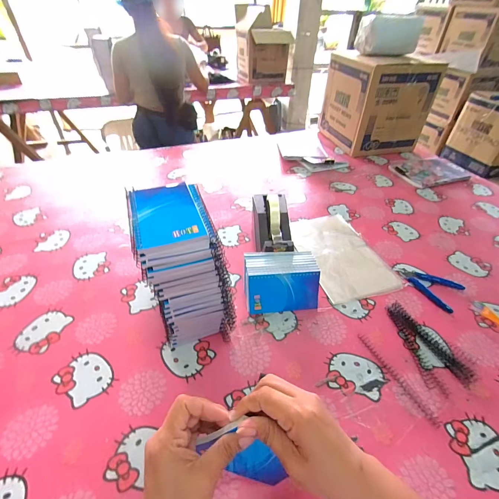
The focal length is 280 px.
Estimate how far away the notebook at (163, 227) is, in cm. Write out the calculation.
Endpoints: (130, 227), (200, 213)
Physical size ≈ 9.4 cm
Size in the image = √((200 − 130)² + (227 − 213)²) = 71 px
Distance from the camera = focal length × physical size ÷ size in the image = 280 × 9.4 ÷ 71 = 37.1 cm
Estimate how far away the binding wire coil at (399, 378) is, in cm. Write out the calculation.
Endpoints: (357, 336), (438, 425)
Physical size ≈ 19.0 cm
Size in the image = √((438 − 357)² + (425 − 336)²) = 120 px
Distance from the camera = focal length × physical size ÷ size in the image = 280 × 19.0 ÷ 120 = 44.3 cm
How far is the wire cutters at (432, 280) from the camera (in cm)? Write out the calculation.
Endpoints: (396, 271), (464, 289)
Physical size ≈ 14.6 cm
Size in the image = √((464 − 396)² + (289 − 271)²) = 70 px
Distance from the camera = focal length × physical size ÷ size in the image = 280 × 14.6 ÷ 70 = 58.4 cm
